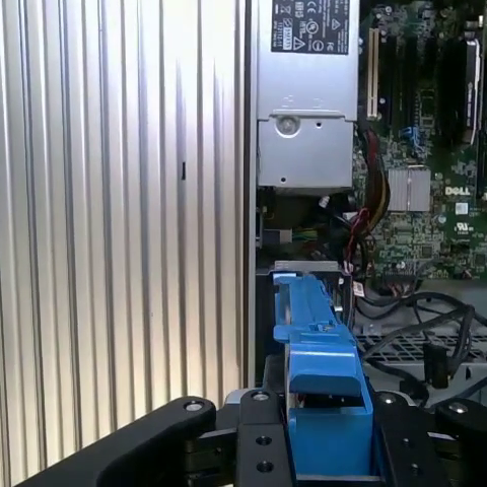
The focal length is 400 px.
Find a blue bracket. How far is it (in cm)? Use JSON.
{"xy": [331, 436], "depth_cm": 9.5}
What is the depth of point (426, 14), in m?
0.397
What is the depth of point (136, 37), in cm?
41.6
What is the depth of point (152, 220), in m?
0.433
